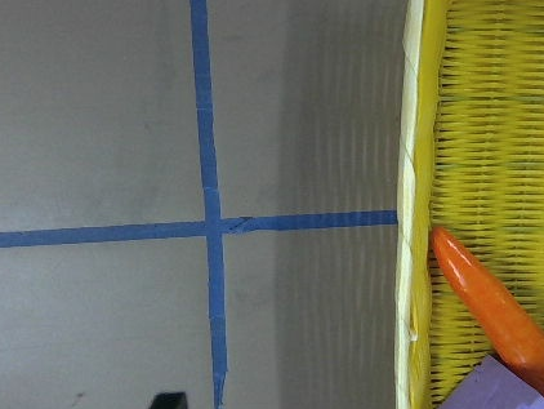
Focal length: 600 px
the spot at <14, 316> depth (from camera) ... 0.399 metres
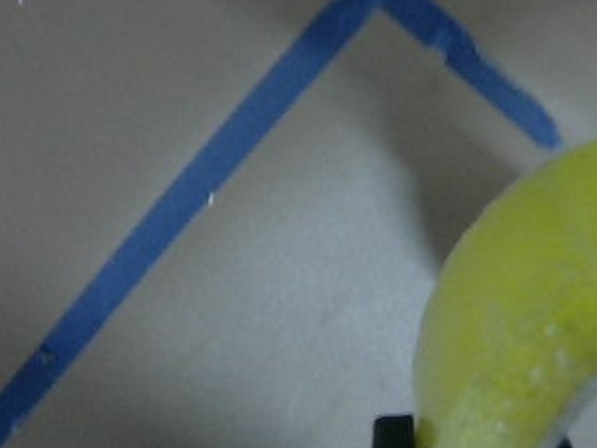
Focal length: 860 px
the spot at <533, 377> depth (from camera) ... 0.121 metres
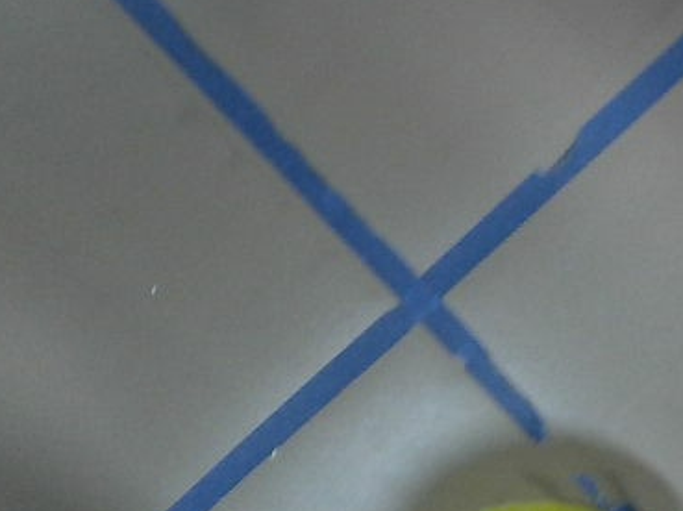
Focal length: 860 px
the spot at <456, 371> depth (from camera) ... 0.280 metres
